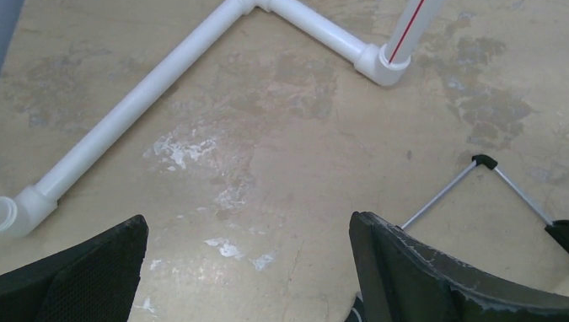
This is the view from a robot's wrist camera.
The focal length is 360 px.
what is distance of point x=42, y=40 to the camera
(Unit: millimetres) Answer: I'd say 425 millimetres.
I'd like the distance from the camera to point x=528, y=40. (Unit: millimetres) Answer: Estimated at 446 millimetres.
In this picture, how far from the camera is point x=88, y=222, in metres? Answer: Maybe 0.362 metres.
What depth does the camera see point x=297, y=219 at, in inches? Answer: Its depth is about 14.6 inches.
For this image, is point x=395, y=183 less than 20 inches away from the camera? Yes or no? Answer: Yes.
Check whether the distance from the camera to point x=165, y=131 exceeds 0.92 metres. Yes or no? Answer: No.
